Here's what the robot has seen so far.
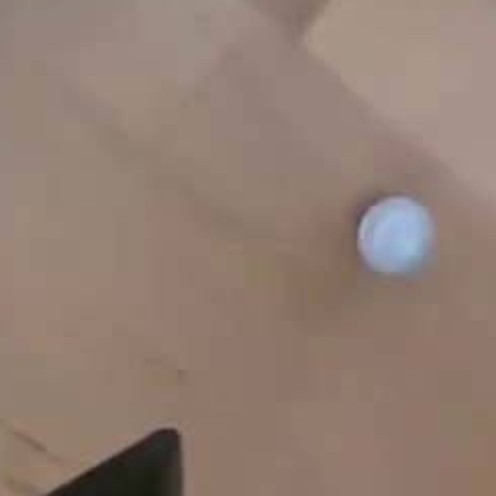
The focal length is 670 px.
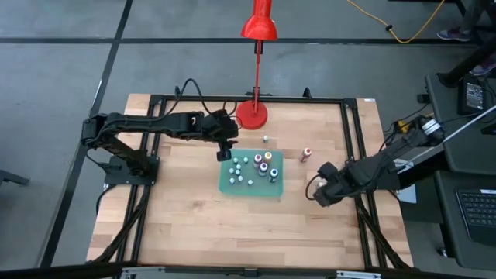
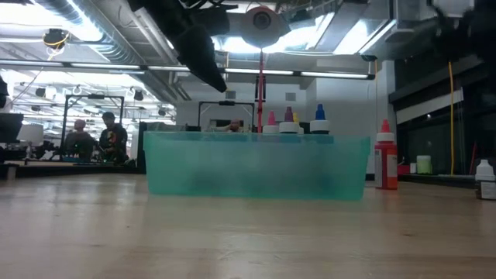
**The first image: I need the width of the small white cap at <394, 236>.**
20 mm

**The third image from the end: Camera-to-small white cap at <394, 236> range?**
161 mm

